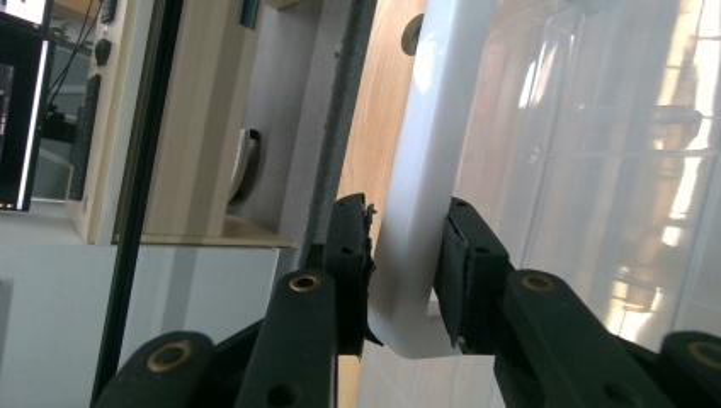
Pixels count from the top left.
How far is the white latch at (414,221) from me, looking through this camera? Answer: 0.1 m
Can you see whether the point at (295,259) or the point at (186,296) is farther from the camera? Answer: The point at (295,259)
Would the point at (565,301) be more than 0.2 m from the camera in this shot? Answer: Nope
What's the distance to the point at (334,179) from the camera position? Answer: 1.4 m
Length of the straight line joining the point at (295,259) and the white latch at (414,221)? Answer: 1.5 m
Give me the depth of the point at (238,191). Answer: 2.0 m
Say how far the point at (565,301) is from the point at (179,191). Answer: 1.4 m
